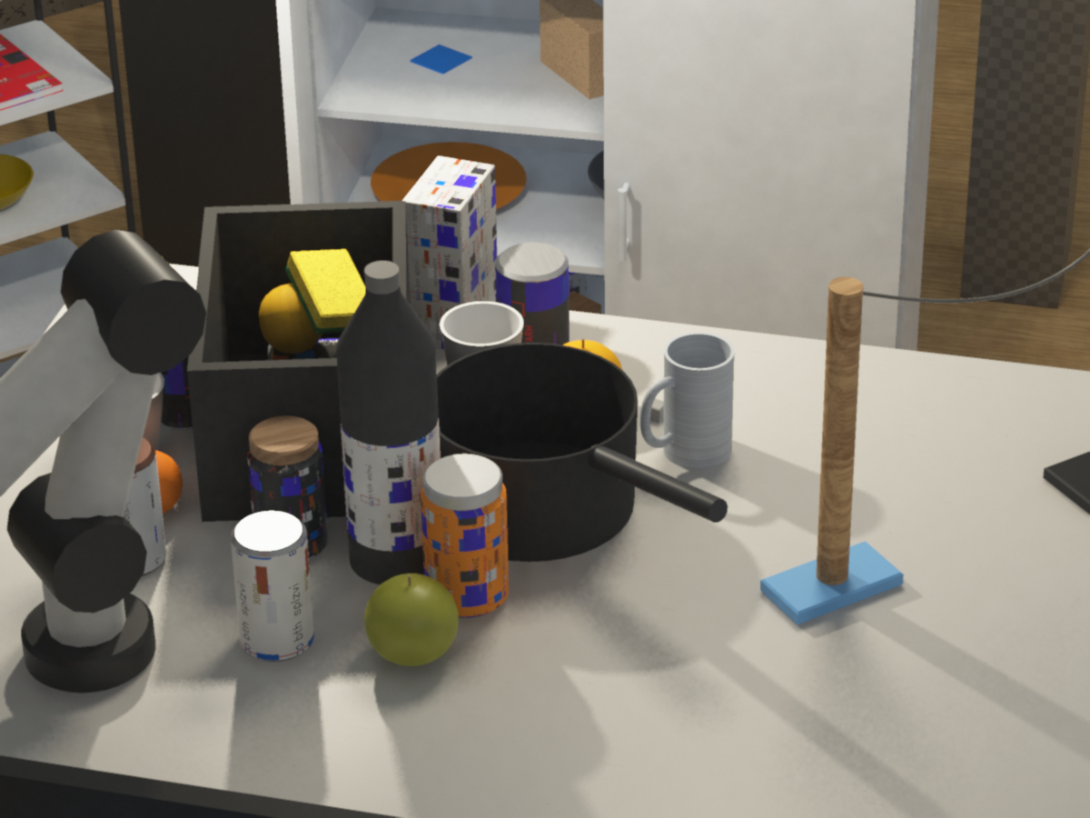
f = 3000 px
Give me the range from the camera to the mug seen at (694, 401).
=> Approximately 2.9 m
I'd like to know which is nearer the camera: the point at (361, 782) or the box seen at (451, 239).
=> The point at (361, 782)
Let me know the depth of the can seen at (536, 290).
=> Approximately 3.0 m
